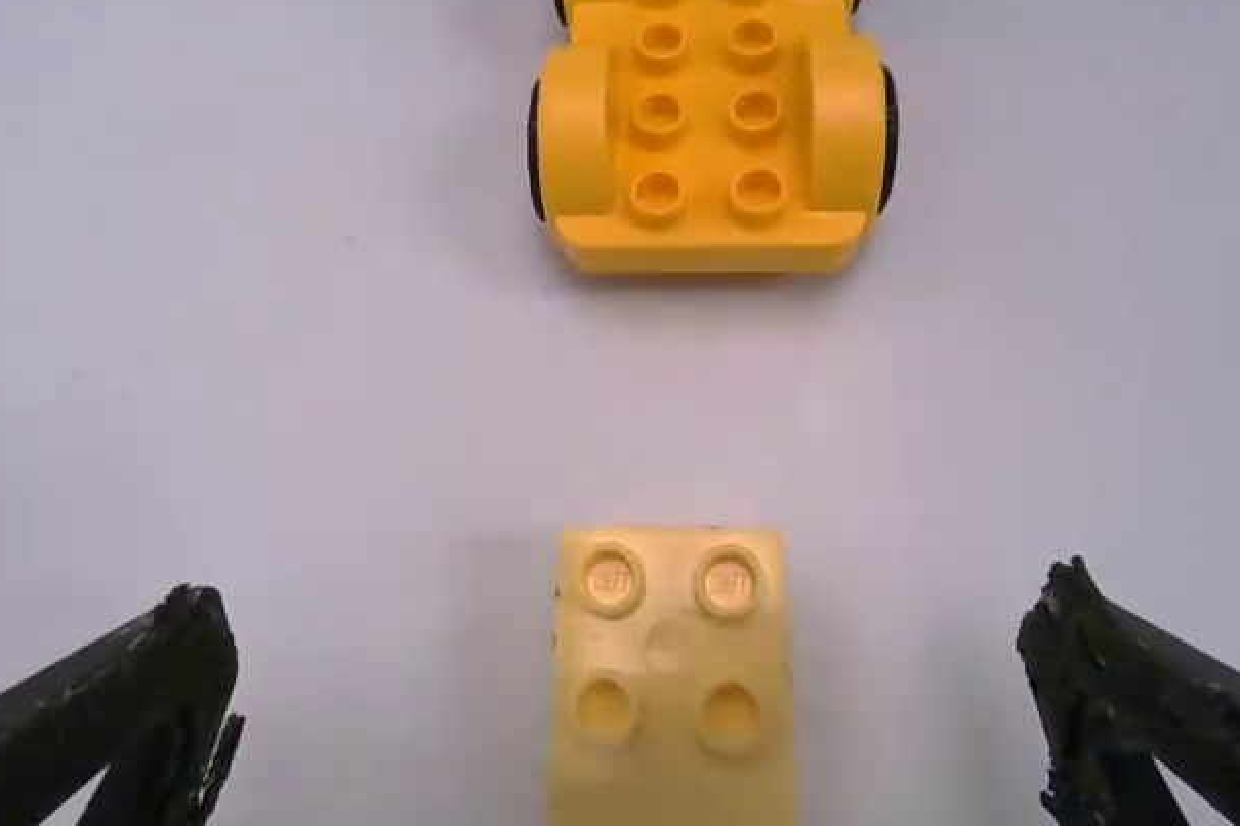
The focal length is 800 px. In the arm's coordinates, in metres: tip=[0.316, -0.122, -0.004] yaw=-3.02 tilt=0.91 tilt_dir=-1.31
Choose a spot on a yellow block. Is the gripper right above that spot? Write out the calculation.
Yellow block: at (671, 615)
Spot straight below the gripper: (634, 641)
Offset right in the image ≈ 0.004 m
Offset up in the image ≈ 0.003 m
Image right, in the arm's axes = (cos(yaw), sin(yaw)) = (cos(-3.02), sin(-3.02)) = (-0.993, -0.121)
Image up, in the arm's axes = (-sin(yaw), cos(yaw)) = (0.121, -0.993)
Move = offset right * image right + offset up * image up = 0.004 * (-0.993, -0.121) + 0.003 * (0.121, -0.993) = (-0.004, -0.003) m
Goal = tip + move = (0.316, -0.122) + (-0.004, -0.003) = (0.312, -0.125) m
Length of the move = sqrt((-0.004)^2 + (-0.003)^2) = 0.005 m
Lined up (within 0.02 m)? 0.005 < 0.02, so yes
